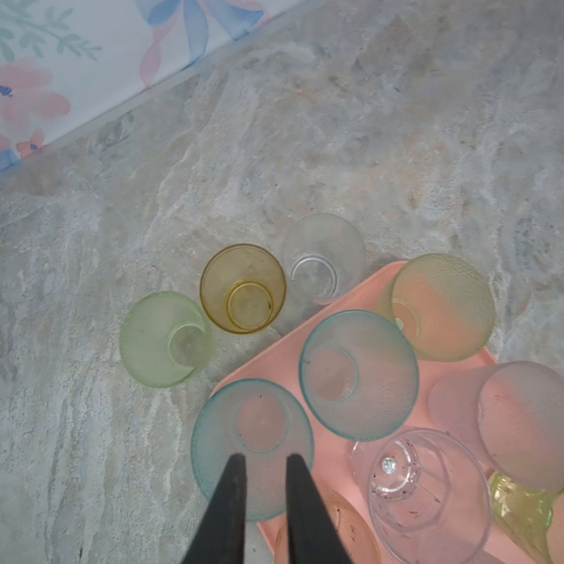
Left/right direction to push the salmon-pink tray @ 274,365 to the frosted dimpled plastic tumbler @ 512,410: right.
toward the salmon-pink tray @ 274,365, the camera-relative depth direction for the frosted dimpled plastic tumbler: farther
